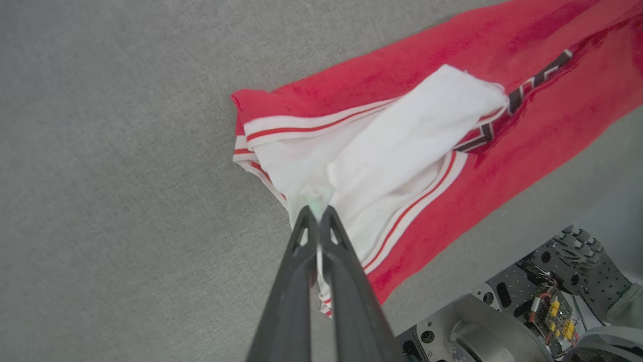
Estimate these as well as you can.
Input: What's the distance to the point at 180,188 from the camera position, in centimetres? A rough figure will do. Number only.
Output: 18
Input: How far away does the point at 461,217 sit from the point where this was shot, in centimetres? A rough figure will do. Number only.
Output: 21
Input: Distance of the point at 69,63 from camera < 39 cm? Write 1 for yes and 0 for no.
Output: 1
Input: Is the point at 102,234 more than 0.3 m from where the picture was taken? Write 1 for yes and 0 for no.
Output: 0
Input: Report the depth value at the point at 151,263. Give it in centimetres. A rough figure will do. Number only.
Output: 18
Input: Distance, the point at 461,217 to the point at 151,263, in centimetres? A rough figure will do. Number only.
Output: 25
